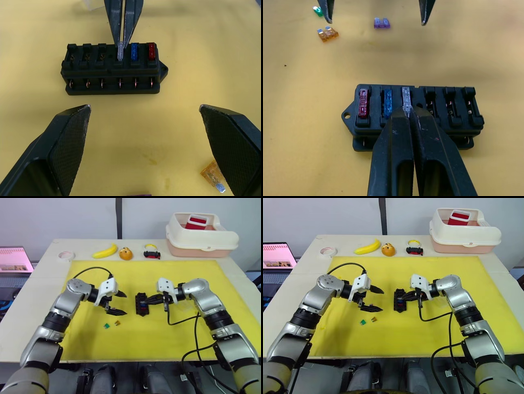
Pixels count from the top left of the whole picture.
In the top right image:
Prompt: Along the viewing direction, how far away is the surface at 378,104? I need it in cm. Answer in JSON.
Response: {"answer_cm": 10.9}

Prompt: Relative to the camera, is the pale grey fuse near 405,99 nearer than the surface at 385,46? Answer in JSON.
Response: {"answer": true}

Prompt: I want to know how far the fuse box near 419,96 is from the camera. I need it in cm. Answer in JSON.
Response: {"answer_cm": 11.4}

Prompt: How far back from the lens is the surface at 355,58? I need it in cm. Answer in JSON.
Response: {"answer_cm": 15.7}

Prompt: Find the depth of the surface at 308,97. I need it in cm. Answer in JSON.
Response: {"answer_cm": 13.2}

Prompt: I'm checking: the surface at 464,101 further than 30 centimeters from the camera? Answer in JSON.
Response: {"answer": false}

